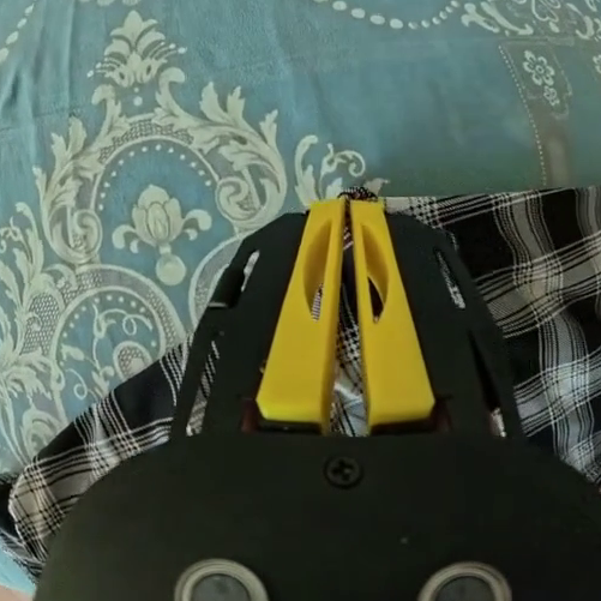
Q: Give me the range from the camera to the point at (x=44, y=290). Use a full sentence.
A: From the lens, the point at (x=44, y=290) is about 19.8 cm away.
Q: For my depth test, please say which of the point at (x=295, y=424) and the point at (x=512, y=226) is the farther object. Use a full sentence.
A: Seen from the camera, of the point at (x=295, y=424) and the point at (x=512, y=226) the further one is the point at (x=512, y=226).
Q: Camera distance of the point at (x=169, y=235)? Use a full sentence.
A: Judging by eye, the point at (x=169, y=235) is 20.0 cm from the camera.
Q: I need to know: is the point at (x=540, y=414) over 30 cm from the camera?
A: No
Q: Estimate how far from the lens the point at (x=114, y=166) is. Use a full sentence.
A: The point at (x=114, y=166) has a depth from the camera of 19.3 cm.
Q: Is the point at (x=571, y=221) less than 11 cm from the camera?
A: No
